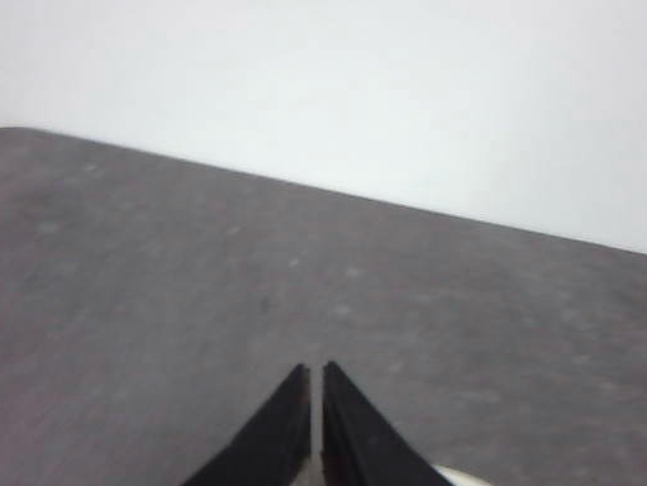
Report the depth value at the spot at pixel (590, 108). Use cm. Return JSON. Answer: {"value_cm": 75.3}
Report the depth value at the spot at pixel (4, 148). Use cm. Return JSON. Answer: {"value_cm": 65.7}
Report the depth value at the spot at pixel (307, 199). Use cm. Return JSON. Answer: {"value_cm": 75.0}
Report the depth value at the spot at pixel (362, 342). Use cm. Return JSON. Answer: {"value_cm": 51.9}
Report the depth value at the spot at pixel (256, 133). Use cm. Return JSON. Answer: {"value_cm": 73.6}
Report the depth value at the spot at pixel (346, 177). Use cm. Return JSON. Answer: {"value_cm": 77.9}
